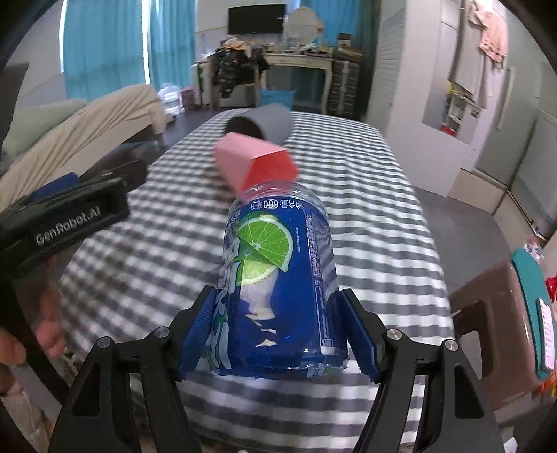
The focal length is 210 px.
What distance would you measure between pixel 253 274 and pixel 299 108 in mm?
2669

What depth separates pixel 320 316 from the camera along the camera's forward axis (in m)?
0.083

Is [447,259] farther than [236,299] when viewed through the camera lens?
Yes

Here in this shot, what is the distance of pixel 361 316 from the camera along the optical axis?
8.2cm

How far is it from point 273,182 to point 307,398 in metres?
0.138

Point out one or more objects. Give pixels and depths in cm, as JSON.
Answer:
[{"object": "bottle", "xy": [279, 289], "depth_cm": 8.8}]

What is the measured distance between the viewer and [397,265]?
173 mm

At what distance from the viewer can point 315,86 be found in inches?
82.56

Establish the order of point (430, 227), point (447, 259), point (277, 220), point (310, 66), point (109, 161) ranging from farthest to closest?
1. point (310, 66)
2. point (109, 161)
3. point (430, 227)
4. point (447, 259)
5. point (277, 220)

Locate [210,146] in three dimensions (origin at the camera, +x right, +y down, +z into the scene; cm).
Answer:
(-11.4, -14.6, 32.7)

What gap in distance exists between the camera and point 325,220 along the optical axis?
12.7 centimetres

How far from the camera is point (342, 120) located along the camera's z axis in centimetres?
45.4

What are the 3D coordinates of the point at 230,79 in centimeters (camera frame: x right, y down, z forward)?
(-38.0, -122.4, 135.5)

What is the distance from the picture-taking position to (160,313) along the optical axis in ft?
0.453

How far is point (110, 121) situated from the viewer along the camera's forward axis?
909mm

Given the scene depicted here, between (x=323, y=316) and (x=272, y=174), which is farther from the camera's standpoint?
(x=272, y=174)

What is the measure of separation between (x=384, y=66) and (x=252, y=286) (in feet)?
5.874

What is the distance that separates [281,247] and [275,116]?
23.8cm
